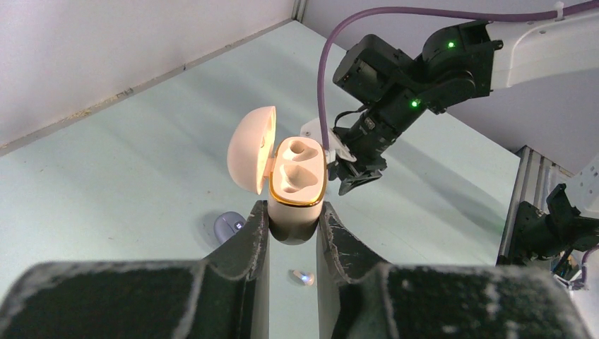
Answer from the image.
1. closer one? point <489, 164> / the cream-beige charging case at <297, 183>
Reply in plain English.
Looking at point <489, 164> and the cream-beige charging case at <297, 183>, the camera sits closer to the cream-beige charging case at <297, 183>.
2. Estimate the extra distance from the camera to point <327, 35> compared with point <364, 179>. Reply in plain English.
The range offset of point <327, 35> beyond point <364, 179> is 458 millimeters.
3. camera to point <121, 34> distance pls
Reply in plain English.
As far as I can tell, point <121, 34> is 501 millimeters from the camera.
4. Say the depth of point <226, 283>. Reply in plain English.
The estimated depth of point <226, 283> from the camera is 37 millimeters.
